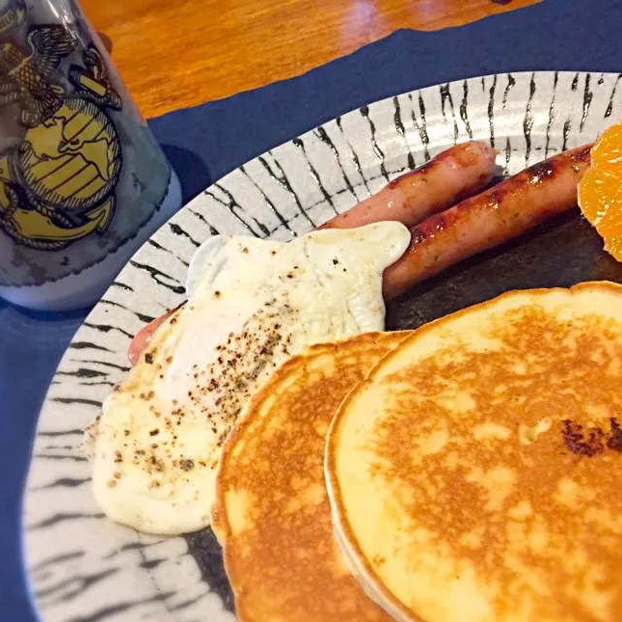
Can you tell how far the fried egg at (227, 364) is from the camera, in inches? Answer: 9 inches
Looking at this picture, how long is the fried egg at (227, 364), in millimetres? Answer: 118 millimetres
